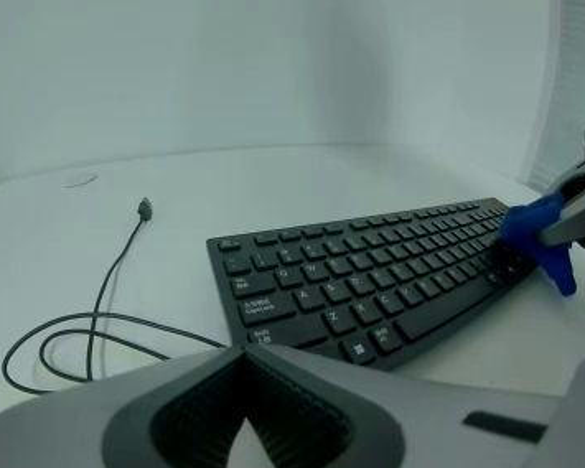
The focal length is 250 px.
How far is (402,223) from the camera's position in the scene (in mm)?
245

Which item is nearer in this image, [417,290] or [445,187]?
[417,290]

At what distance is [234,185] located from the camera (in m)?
0.330

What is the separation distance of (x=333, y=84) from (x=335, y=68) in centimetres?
3.6

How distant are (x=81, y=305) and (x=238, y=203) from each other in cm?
19.4

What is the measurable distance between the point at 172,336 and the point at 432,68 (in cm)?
84.1

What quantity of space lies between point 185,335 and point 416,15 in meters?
0.807

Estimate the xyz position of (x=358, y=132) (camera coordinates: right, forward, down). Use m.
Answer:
(0.170, 0.597, -0.251)

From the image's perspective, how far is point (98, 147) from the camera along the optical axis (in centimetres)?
36.0

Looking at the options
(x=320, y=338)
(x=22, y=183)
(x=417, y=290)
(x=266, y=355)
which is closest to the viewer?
(x=266, y=355)

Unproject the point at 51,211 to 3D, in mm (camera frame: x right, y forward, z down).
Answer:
(-303, 227, -26)

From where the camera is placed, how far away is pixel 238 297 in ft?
0.455

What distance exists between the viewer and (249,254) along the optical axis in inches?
6.81

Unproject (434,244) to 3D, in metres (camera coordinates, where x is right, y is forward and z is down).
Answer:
(0.129, 0.218, 0.010)

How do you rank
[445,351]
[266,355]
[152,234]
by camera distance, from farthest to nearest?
[152,234], [445,351], [266,355]

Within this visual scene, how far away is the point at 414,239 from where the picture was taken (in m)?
0.225

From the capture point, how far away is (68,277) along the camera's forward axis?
155mm

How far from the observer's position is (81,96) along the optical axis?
0.301m

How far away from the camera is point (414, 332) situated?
135 mm

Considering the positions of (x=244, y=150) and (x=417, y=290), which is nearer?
(x=417, y=290)

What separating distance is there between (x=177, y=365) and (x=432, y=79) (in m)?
0.845

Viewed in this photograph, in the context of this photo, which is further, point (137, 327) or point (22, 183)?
point (22, 183)

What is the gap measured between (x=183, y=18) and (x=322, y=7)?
0.911ft
